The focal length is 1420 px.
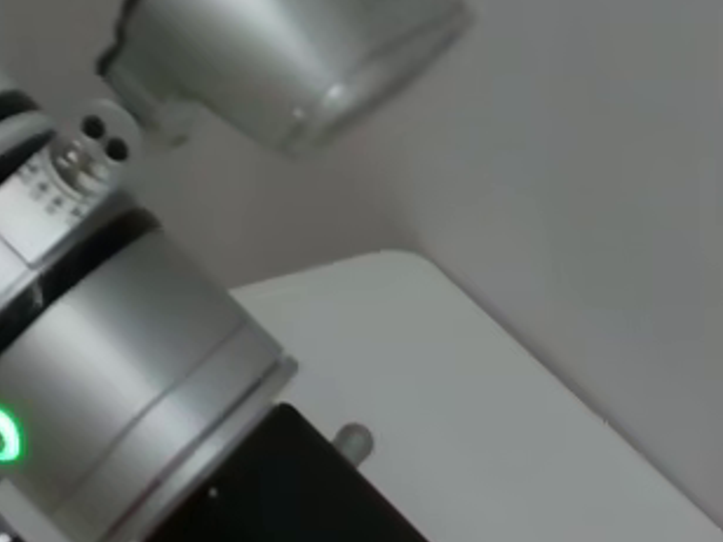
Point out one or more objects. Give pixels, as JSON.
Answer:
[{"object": "silver housing", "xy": [294, 19]}]

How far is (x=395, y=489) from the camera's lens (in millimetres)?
668

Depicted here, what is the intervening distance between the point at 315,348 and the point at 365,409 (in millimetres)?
62

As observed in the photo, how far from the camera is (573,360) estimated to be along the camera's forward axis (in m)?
0.724

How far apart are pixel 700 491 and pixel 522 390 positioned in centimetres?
11.6

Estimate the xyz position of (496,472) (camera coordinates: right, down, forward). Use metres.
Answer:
(0.064, 0.096, 0.677)

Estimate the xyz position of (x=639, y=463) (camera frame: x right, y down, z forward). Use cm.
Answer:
(13.4, 9.3, 68.4)

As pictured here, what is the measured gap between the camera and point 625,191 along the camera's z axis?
635mm

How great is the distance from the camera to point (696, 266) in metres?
0.604

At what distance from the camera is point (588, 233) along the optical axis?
67.4 cm

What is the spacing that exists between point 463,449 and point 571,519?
0.227ft

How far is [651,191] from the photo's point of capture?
61.8cm

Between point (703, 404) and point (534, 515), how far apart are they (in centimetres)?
9.2

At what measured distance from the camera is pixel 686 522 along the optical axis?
0.648m

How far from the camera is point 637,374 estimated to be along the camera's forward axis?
672mm
